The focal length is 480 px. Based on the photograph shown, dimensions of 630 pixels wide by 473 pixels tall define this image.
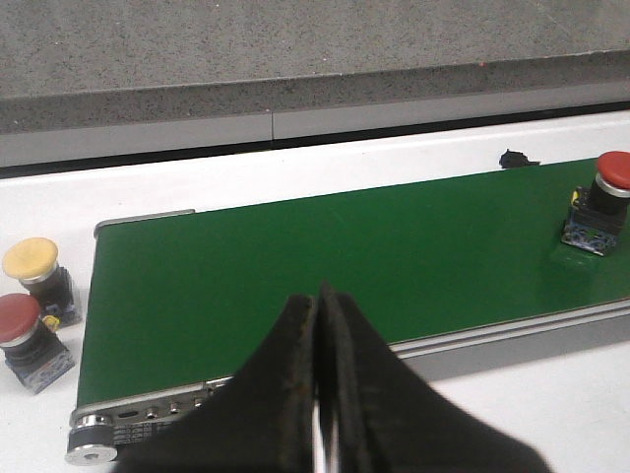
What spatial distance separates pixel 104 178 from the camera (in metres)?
0.526

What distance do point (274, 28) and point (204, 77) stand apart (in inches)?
5.21

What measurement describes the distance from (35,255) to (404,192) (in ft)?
0.965

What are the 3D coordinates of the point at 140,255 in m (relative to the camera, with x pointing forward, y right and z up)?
(0.368, -0.133, -0.031)

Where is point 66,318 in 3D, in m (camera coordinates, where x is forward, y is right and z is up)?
(0.394, -0.202, -0.084)

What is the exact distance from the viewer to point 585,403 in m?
0.364

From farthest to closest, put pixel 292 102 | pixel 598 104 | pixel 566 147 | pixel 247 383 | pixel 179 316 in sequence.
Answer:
pixel 598 104 > pixel 566 147 > pixel 292 102 > pixel 179 316 > pixel 247 383

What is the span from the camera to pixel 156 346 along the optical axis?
1.034 ft

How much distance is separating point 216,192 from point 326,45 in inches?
8.23

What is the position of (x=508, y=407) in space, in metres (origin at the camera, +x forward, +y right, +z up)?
(0.361, 0.143, -0.143)

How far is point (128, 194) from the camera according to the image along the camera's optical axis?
50.9cm

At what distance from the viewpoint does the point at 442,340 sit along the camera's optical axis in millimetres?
330

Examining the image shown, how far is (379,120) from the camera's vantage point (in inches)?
22.73

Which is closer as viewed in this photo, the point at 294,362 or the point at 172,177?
the point at 294,362

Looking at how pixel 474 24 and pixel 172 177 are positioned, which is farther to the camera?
pixel 474 24

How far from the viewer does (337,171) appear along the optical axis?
21.47 inches

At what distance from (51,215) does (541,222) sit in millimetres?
458

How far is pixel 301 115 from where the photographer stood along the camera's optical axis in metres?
0.552

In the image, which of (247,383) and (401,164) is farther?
(401,164)

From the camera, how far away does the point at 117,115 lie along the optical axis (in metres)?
0.498

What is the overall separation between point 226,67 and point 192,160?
0.366 feet

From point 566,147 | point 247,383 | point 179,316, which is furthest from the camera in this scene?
point 566,147

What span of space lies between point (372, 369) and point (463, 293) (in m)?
0.294
